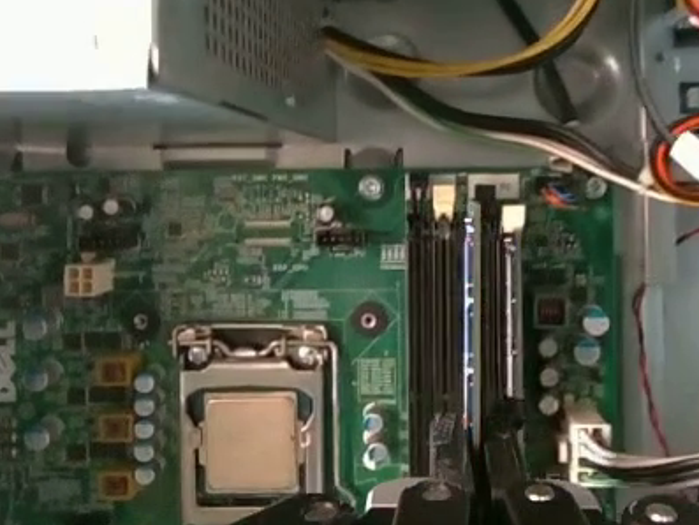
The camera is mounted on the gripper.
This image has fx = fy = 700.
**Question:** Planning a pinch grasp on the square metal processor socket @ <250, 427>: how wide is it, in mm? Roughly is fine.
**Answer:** Approx. 30mm

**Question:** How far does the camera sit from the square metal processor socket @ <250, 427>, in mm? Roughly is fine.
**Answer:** Approx. 222mm

